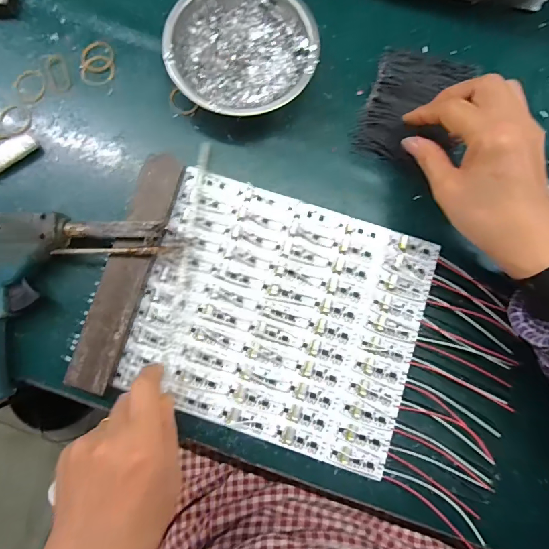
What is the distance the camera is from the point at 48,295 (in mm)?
301

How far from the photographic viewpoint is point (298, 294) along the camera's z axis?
331mm

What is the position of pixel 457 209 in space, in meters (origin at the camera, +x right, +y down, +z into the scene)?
(0.129, -0.048, 0.285)

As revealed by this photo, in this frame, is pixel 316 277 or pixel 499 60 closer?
pixel 316 277

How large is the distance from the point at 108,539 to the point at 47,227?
0.692ft

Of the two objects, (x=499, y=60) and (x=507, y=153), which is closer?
(x=507, y=153)

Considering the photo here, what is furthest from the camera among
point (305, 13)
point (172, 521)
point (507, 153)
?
point (172, 521)

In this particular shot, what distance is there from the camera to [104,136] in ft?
1.060

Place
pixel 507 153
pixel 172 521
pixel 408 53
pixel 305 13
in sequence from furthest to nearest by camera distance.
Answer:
pixel 172 521, pixel 408 53, pixel 305 13, pixel 507 153

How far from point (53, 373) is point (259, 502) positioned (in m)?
0.223

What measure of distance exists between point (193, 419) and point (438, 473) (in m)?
0.199

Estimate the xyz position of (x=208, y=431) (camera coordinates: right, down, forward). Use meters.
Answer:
(-0.055, 0.125, 0.317)

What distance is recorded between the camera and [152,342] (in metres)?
0.316

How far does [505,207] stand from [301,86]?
0.174m

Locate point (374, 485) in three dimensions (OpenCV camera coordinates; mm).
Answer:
(76, 164, 327)

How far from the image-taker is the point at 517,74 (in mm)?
378

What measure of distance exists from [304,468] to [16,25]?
1.552 feet

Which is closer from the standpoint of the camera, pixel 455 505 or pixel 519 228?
pixel 519 228

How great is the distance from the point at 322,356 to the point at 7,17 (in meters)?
0.427

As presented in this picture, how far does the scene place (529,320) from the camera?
0.974ft

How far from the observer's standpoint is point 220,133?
0.334 m

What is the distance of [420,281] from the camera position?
33.8 centimetres

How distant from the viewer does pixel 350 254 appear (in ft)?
1.105
